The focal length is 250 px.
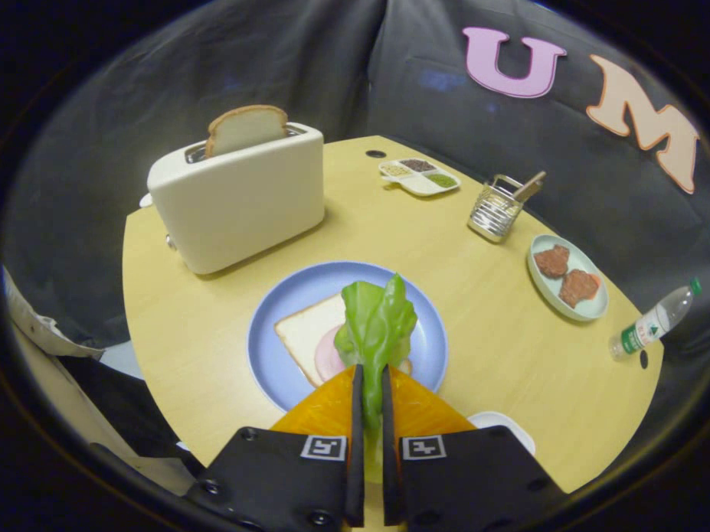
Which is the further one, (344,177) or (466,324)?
(344,177)

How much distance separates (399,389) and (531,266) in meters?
0.367

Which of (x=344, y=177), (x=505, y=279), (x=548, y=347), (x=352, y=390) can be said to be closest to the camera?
(x=352, y=390)

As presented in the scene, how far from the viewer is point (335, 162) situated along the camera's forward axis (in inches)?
22.77

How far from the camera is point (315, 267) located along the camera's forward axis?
296mm

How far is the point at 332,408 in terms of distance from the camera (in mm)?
96

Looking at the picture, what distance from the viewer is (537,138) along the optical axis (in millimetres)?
444

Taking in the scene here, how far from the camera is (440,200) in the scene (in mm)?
491

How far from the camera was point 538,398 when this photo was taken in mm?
218

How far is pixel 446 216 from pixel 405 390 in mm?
416

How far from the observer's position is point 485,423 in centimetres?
18.4

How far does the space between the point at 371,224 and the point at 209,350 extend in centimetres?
32.6

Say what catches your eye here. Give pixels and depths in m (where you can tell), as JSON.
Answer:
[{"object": "leafy greens", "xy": [377, 324]}, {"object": "bread", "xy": [305, 332], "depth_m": 0.249}, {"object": "blue plate", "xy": [268, 324], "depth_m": 0.258}]

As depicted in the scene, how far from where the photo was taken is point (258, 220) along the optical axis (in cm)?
29.8

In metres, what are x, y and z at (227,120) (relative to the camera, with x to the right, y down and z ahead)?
(-0.139, -0.175, 0.196)

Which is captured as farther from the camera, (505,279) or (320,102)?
(320,102)

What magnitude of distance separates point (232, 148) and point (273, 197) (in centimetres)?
8.8

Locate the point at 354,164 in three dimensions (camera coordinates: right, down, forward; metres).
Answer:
(-0.007, -0.289, 0.577)
